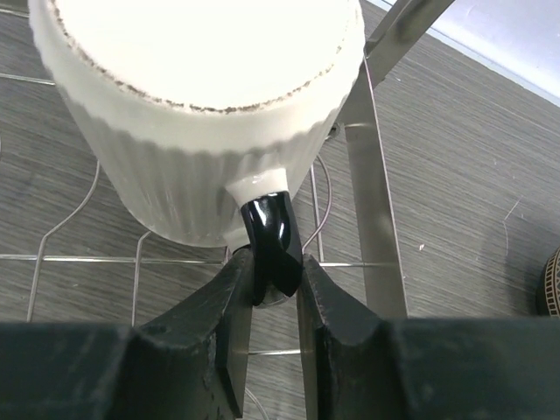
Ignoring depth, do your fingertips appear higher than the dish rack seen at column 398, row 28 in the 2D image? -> no
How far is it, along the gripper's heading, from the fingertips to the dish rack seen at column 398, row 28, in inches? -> about 4.3 inches
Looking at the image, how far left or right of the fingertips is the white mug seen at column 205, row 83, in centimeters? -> left: 1.5 centimeters
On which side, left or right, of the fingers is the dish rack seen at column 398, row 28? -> right
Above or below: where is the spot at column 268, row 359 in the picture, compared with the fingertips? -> below
